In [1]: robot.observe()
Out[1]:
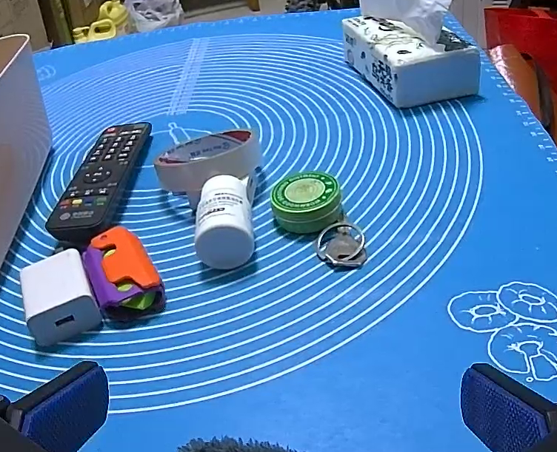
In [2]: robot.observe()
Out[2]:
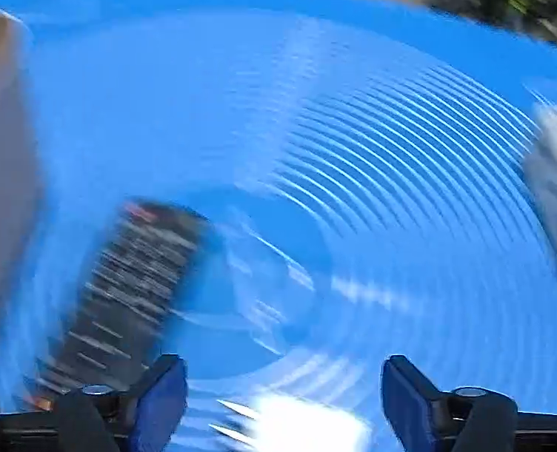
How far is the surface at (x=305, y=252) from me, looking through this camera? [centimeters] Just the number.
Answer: 31.9
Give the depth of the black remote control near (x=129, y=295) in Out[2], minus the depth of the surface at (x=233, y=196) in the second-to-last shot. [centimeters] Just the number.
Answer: -9.1
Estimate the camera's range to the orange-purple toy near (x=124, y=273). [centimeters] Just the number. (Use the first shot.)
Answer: 34.0
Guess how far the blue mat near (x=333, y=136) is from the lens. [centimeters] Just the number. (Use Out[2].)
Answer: 38.2
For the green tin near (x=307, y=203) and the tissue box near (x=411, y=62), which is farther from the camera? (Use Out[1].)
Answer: tissue box
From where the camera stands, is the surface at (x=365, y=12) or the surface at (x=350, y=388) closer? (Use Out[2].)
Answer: surface at (x=350, y=388)
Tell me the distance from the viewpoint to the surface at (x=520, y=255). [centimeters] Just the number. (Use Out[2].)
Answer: 32.6
